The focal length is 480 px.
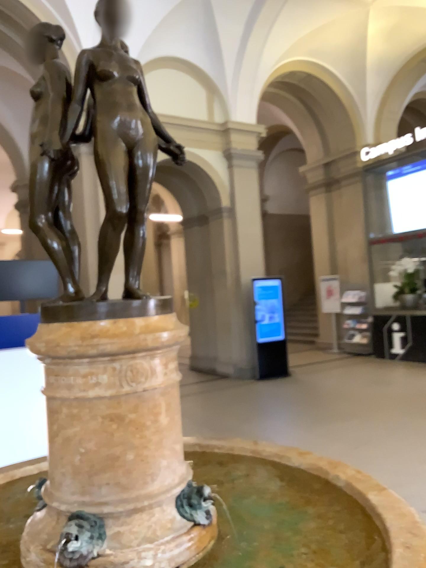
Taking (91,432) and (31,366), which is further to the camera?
(31,366)

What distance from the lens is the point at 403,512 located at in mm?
1552

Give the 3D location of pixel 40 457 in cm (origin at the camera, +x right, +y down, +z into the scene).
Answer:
(-91, 91, 249)

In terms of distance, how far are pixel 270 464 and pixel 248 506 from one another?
35cm

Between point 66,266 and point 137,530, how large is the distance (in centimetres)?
84

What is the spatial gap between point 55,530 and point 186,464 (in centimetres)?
45

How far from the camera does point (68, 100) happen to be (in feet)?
4.98

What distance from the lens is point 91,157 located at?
1489 millimetres

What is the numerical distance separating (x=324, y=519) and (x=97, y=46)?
185cm

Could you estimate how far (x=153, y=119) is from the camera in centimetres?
163

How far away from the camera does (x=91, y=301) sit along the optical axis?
4.85 feet

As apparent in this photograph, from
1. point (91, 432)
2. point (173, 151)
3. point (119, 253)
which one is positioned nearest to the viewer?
point (91, 432)

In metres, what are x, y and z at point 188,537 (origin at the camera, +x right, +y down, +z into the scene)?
(-0.08, 0.77, 1.45)

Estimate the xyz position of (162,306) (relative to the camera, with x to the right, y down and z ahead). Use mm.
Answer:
(-165, 76, 1523)

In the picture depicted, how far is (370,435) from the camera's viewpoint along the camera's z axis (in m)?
4.73

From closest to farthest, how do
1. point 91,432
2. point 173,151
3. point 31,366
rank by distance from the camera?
point 91,432 → point 173,151 → point 31,366

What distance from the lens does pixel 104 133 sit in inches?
57.8

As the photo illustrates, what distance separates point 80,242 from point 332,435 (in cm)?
392

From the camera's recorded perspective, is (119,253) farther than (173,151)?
No

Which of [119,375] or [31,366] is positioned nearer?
[119,375]

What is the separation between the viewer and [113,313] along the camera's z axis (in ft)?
4.75

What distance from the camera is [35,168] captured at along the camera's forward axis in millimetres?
1548

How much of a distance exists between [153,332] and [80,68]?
0.87m
